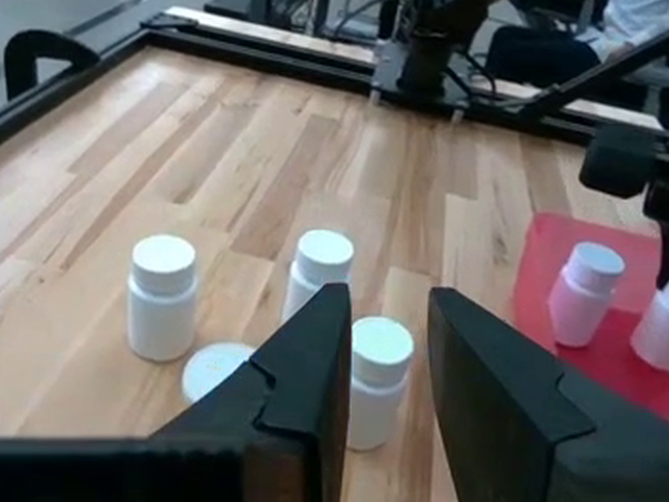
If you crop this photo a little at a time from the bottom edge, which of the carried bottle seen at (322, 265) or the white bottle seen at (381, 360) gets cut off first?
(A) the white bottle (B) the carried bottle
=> (A) the white bottle
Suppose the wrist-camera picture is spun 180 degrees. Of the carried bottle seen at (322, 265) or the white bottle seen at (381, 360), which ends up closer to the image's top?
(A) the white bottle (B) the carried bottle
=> (A) the white bottle
